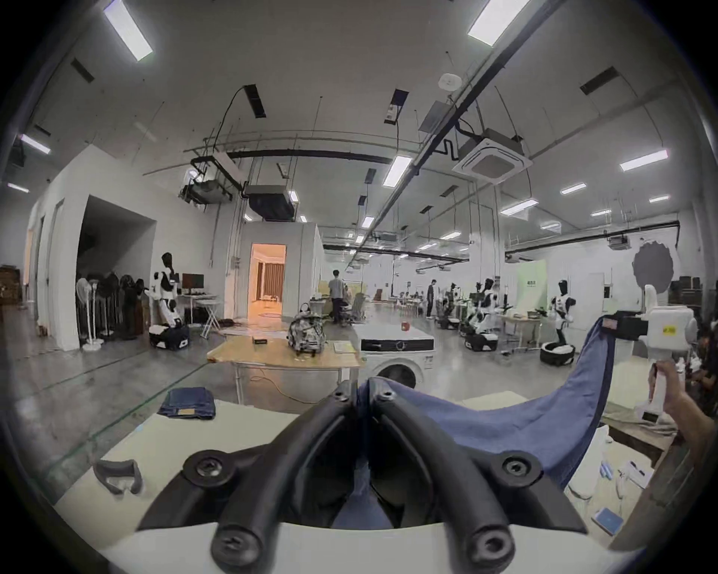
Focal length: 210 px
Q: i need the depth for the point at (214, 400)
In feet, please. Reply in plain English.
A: About 2.6 feet.
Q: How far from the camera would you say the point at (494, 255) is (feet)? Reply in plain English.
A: It's roughly 19.9 feet from the lens.
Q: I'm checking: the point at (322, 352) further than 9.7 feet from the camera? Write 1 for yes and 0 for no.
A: 0
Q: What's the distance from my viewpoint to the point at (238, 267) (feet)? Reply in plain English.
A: Close to 19.0 feet.
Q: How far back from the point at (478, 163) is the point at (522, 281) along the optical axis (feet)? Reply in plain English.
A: Close to 5.8 feet.
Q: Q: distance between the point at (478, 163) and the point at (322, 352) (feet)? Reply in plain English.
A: That's roughly 11.3 feet.
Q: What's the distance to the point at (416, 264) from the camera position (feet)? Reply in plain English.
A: Around 26.3 feet.
